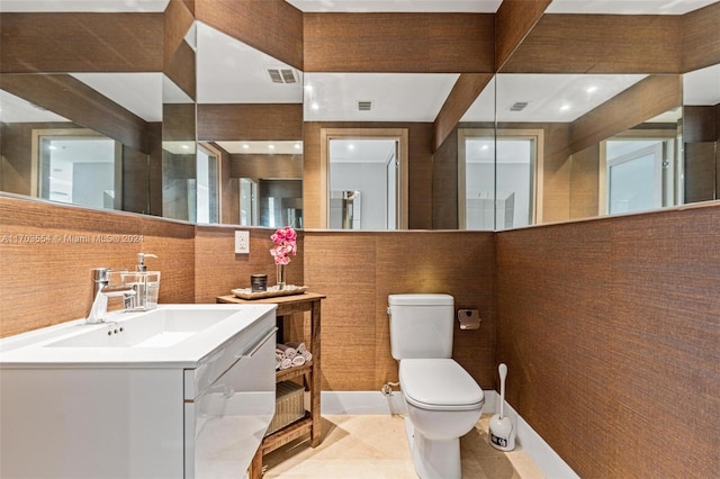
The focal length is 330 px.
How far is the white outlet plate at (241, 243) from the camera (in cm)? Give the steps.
Opposite edges: (242, 230), (242, 254)
True size ≈ 13.5 cm
Size in the image = 254 − 230 = 24 px
Distance from the camera = focal length × true size ÷ size in the image = 330 × 13.5 ÷ 24 = 185.6 cm
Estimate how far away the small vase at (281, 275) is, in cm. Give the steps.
Opposite edges: (280, 264), (280, 289)
True size ≈ 14.4 cm
Size in the image = 289 − 264 = 25 px
Distance from the camera = focal length × true size ÷ size in the image = 330 × 14.4 ÷ 25 = 190.1 cm
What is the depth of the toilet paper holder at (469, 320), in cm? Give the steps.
Opposite edges: (457, 319), (481, 319)
True size ≈ 15.4 cm
Size in the image = 481 − 457 = 24 px
Distance from the camera = focal length × true size ÷ size in the image = 330 × 15.4 ÷ 24 = 211.8 cm
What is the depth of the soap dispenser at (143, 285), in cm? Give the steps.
Opposite edges: (140, 252), (140, 311)
True size ≈ 21.9 cm
Size in the image = 311 − 252 = 59 px
Distance from the camera = focal length × true size ÷ size in the image = 330 × 21.9 ÷ 59 = 122.5 cm
